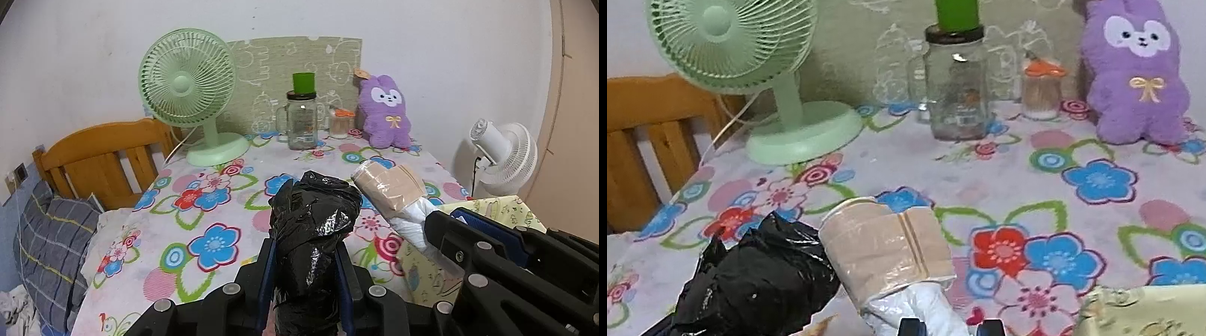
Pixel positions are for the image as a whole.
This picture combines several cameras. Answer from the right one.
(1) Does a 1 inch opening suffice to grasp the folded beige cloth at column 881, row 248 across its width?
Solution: No.
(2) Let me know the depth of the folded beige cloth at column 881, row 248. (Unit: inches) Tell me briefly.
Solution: Looks like 5.4 inches.
